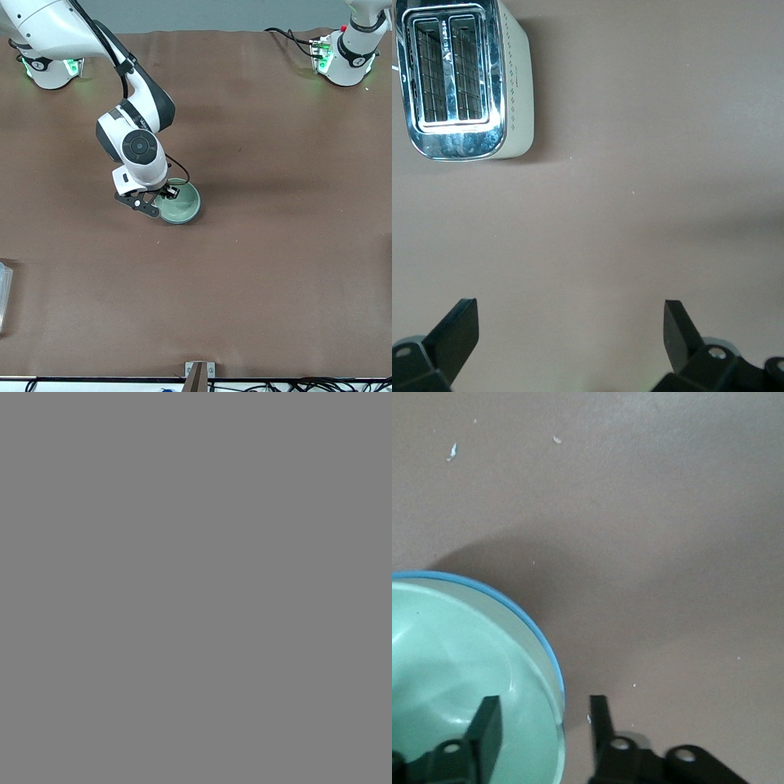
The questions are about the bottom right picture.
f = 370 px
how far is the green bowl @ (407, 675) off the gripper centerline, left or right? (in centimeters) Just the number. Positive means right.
-8.1
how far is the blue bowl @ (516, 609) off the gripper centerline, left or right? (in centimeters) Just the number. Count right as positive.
-1.4
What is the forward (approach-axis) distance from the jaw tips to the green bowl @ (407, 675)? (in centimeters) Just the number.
4.4
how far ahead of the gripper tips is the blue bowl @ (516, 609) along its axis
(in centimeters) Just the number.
1.5
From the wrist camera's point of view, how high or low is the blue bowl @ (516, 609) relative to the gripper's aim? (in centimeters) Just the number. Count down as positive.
-4.5
